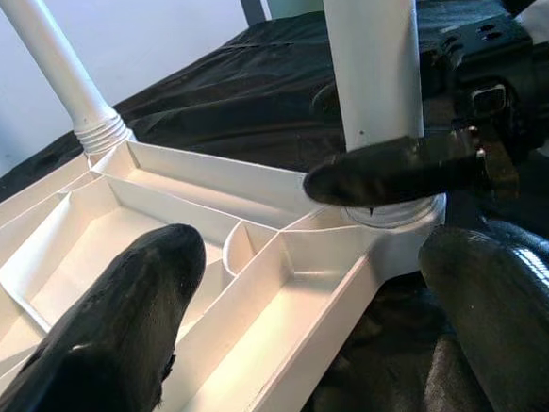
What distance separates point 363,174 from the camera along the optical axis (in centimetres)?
16.4

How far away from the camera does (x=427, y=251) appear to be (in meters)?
0.104

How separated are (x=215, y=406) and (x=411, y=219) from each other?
4.91 inches

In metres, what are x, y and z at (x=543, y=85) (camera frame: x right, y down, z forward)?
(0.100, -0.045, 0.140)

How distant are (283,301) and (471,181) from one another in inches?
4.25

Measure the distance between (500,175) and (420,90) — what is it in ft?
0.191

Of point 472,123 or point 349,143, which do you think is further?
point 349,143

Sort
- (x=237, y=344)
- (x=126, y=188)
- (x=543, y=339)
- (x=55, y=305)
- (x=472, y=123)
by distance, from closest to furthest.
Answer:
(x=543, y=339)
(x=472, y=123)
(x=237, y=344)
(x=55, y=305)
(x=126, y=188)

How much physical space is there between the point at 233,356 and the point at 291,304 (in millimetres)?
38

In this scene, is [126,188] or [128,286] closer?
[128,286]

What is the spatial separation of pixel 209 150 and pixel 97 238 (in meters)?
0.139

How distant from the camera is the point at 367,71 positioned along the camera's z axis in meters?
0.165

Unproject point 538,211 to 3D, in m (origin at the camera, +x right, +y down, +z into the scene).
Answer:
(0.147, 0.003, 0.209)

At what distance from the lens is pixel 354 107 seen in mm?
180

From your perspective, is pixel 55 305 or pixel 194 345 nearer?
pixel 194 345

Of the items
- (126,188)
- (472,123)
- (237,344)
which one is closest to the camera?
(472,123)

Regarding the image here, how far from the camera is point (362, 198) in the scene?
0.555 feet

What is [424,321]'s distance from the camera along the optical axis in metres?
0.177

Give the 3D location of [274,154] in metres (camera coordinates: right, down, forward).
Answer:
(0.001, -0.045, 0.338)

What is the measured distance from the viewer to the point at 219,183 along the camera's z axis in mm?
303

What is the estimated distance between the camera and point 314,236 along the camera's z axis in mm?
206

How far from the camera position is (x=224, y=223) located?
0.244 m

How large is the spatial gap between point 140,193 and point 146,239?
23.7 centimetres
